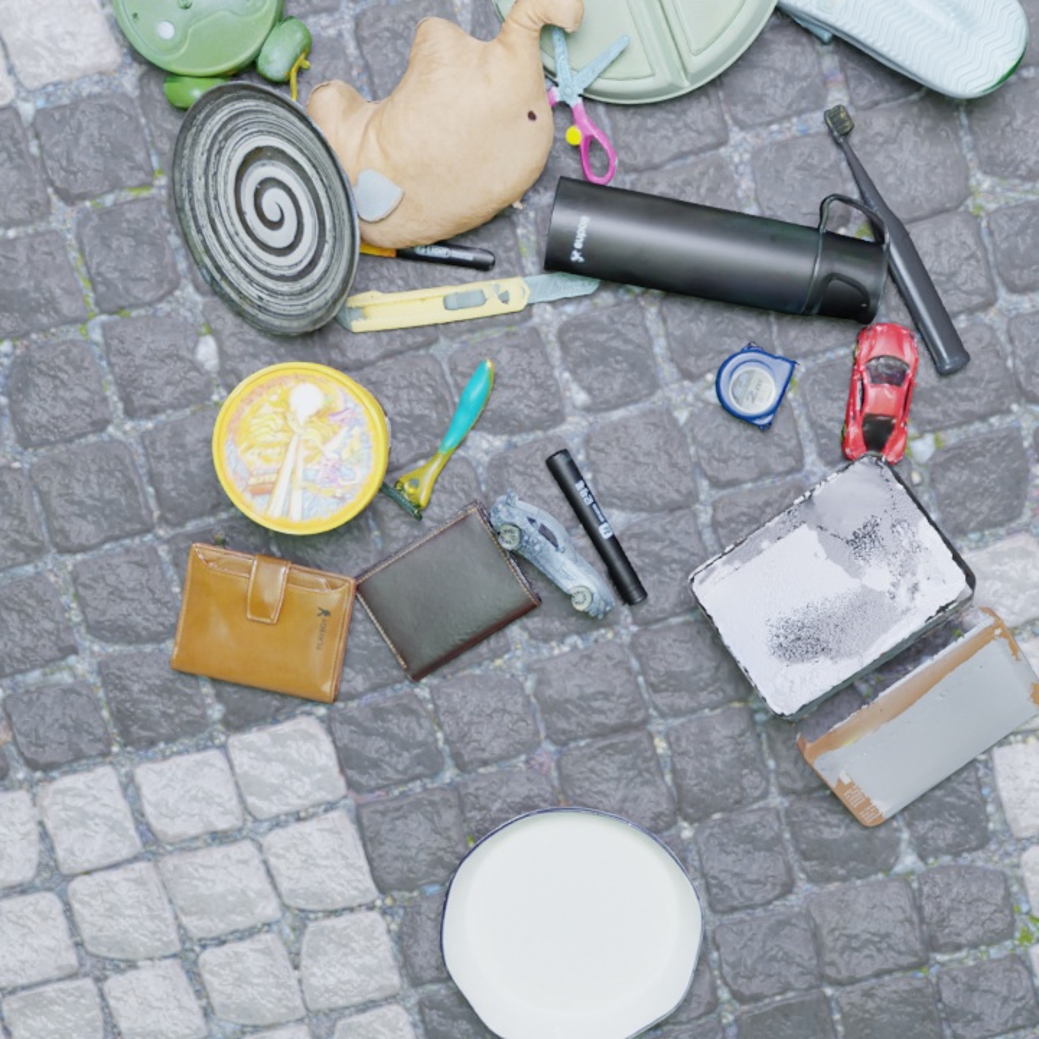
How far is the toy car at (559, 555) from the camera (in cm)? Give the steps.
Edges: (492, 504), (614, 606)
Actual span across the line of sight ≈ 12.0 cm
Span in the image = √((614 − 492)² + (606 − 504)²) = 159 px
Focal length ≈ 1320 px
Depth = focal length × actual span / span in the image = 1320 × 12.0 / 159 = 99.6 cm
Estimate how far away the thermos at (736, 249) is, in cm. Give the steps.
Edges: (548, 222), (883, 288)
Actual span across the line of sight ≈ 24.7 cm
Span in the image = √((883 − 548)² + (288 − 222)²) = 341 px
Depth = focal length × actual span / span in the image = 1320 × 24.7 / 341 = 95.6 cm
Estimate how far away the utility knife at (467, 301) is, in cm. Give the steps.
Edges: (337, 315), (596, 288)
Actual span across the line of sight ≈ 19.6 cm
Span in the image = √((596 − 337)² + (315 − 288)²) = 260 px
Depth = focal length × actual span / span in the image = 1320 × 19.6 / 260 = 99.5 cm
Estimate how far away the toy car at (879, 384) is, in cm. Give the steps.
Edges: (891, 323), (872, 452)
Actual span across the line of sight ≈ 9.8 cm
Span in the image = √((891 − 872)² + (452 − 323)²) = 130 px
Depth = focal length × actual span / span in the image = 1320 × 9.8 / 130 = 99.5 cm
